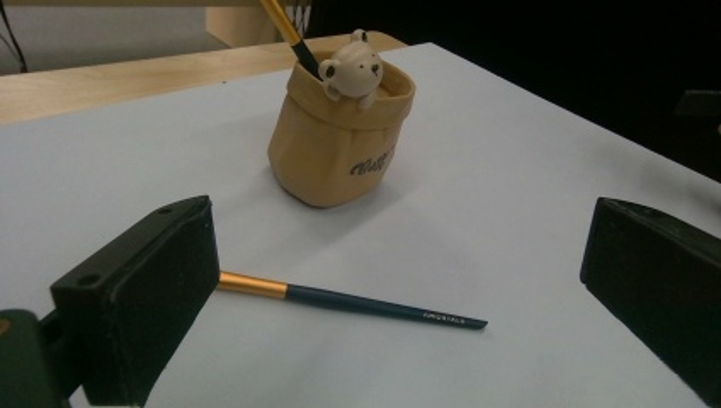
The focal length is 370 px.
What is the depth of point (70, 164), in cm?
21.1
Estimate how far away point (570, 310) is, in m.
0.231
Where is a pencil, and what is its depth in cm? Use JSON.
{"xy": [322, 298], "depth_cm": 18.3}
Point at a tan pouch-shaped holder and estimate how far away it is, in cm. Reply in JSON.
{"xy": [332, 148], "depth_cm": 21.0}
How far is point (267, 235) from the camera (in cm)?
21.1
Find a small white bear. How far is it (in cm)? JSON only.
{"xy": [351, 72], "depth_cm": 17.6}
